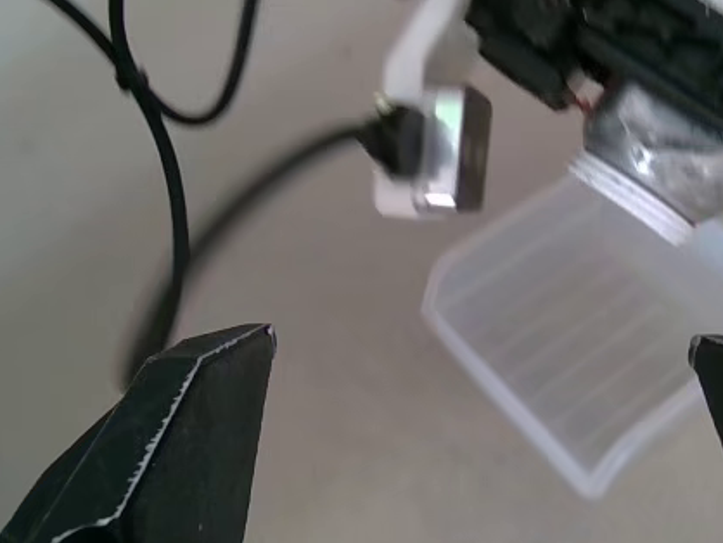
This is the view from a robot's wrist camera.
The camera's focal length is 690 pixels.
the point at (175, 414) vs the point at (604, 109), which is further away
the point at (604, 109)
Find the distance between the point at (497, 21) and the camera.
approx. 177 mm
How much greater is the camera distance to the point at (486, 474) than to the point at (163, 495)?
approx. 180 mm
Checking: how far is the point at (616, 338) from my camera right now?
approx. 265 mm
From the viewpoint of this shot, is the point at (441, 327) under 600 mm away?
yep
